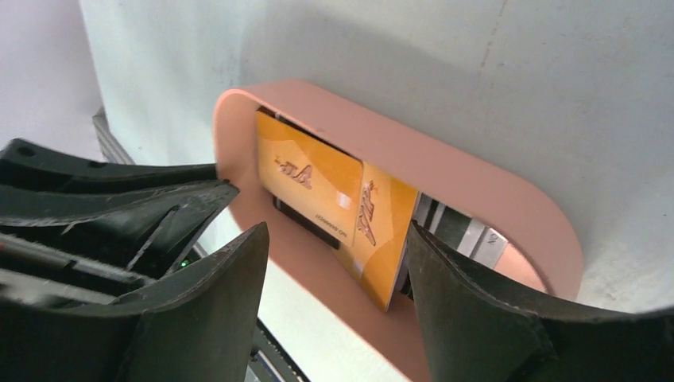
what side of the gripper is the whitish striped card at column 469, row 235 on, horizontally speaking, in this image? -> right
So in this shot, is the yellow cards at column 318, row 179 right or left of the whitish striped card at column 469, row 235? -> left
